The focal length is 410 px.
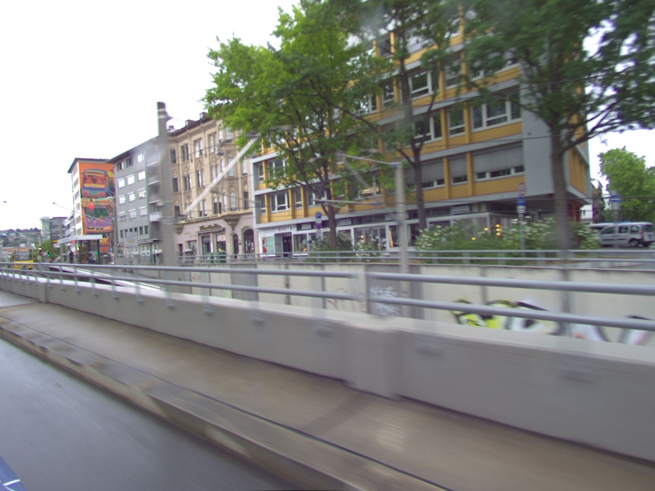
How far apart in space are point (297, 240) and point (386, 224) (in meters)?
10.4

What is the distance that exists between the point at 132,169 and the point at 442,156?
5143cm

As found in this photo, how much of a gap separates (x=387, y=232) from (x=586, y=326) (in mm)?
30339

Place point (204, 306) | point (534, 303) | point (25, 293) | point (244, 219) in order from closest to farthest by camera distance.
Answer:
point (534, 303), point (25, 293), point (204, 306), point (244, 219)

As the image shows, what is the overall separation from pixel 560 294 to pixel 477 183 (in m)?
18.9

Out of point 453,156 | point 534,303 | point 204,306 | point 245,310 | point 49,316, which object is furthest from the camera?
point 453,156

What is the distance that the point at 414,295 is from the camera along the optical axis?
12779 mm

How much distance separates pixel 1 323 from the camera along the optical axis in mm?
7510

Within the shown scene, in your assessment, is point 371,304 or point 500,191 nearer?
point 371,304

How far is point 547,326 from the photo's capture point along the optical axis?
34.5ft

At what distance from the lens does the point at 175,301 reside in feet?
73.0

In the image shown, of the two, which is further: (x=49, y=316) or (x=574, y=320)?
(x=574, y=320)

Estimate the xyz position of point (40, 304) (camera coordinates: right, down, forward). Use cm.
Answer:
(-720, 143, 982)

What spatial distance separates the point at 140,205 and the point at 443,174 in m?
48.5

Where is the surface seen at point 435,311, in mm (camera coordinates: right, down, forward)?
(3201, 1927, 12404)

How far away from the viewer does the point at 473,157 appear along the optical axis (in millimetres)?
27964

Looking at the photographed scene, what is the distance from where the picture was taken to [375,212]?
3254cm

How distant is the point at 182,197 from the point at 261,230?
1646 cm

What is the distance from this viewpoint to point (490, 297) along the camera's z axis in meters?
11.4

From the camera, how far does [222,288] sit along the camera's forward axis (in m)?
4.91

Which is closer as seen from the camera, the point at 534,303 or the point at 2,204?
the point at 534,303

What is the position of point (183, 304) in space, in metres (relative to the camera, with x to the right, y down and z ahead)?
(-8.00, 3.17, 22.25)

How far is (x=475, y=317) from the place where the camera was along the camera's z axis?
11.6 metres
